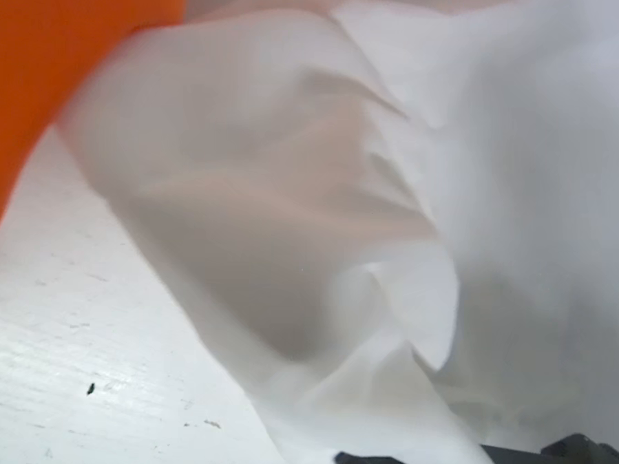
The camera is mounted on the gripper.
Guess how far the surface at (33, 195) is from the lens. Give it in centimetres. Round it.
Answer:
about 14 cm
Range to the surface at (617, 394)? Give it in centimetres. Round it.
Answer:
about 46 cm
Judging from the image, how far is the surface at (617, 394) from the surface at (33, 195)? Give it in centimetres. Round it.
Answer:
about 49 cm
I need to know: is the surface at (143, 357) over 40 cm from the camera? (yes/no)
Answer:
no
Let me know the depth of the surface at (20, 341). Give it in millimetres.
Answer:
about 143 mm
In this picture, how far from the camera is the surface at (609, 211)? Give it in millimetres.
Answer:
about 352 mm
